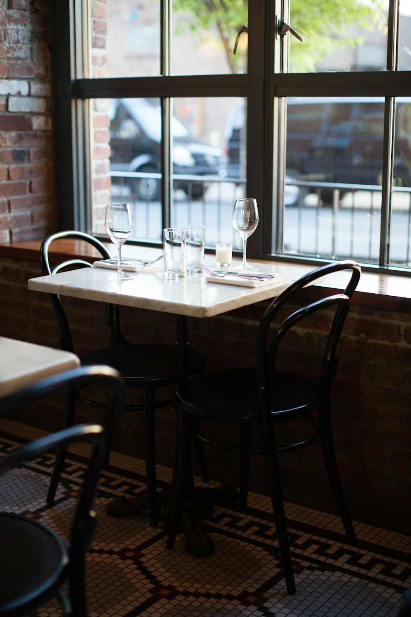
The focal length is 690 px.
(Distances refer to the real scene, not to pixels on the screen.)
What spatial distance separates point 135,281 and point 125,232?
17 cm

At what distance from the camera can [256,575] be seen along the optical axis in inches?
77.7

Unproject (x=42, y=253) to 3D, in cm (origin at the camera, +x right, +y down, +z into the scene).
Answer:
(-54, -18, 229)

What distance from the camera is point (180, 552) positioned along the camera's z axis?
209cm

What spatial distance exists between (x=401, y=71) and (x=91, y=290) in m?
1.29

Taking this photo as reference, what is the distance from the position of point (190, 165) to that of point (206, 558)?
7.39 meters

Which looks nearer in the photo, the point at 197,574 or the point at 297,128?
the point at 197,574

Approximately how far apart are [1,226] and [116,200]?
5.23 m

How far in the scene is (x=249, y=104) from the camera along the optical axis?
2627mm

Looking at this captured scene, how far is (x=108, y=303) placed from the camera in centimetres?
250

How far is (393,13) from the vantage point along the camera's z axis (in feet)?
7.61

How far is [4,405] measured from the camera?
1046mm

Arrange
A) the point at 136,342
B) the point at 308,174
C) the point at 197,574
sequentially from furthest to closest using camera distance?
1. the point at 308,174
2. the point at 136,342
3. the point at 197,574

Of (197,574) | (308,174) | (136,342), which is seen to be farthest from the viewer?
(308,174)

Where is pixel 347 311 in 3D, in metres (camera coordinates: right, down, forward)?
(0.41, 0.01, 1.98)

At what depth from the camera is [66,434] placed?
1.10m

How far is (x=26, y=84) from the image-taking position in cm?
303

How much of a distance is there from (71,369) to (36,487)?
1428 mm

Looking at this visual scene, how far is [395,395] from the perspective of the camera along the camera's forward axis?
2.16 m

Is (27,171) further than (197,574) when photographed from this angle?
Yes

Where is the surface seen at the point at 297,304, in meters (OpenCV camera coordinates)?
(0.31, -0.01, 2.31)

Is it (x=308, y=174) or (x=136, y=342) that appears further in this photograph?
(x=308, y=174)

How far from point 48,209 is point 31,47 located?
71 centimetres
